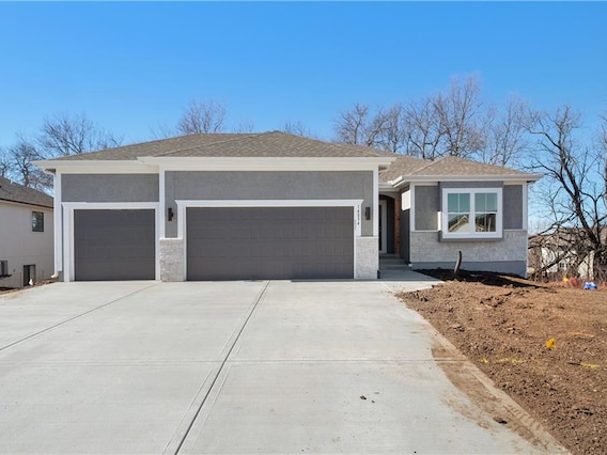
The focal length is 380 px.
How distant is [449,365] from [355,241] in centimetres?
694

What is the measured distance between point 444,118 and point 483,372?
28.2 m

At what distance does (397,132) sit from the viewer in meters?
31.3

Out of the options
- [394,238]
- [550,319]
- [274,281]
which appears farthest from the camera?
[394,238]

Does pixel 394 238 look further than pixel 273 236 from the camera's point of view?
Yes

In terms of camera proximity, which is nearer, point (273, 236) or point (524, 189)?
point (273, 236)

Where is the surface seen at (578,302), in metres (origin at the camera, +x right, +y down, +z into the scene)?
(5.57, 1.52, 7.74)

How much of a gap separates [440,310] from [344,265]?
4463mm

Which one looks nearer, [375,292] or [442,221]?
[375,292]

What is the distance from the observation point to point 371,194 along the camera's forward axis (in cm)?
1137

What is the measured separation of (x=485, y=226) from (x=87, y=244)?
13.3 m

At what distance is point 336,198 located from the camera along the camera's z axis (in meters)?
11.3

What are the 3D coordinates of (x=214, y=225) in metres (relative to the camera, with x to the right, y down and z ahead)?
(-2.67, -0.05, 11.34)

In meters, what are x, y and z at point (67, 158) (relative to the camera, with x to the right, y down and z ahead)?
(-7.16, -2.10, 11.50)

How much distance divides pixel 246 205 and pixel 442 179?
23.1 ft

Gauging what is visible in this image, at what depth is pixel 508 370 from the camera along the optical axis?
437 cm

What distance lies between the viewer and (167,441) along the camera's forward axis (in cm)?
300

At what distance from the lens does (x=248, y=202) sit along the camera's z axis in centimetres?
1131

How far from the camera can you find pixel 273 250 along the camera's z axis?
11461 mm

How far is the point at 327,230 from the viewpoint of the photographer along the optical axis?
1144 cm

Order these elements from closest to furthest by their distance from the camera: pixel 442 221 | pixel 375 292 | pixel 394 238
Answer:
pixel 375 292 < pixel 442 221 < pixel 394 238

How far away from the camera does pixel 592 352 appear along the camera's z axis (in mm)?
4809

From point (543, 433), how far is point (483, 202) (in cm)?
1167
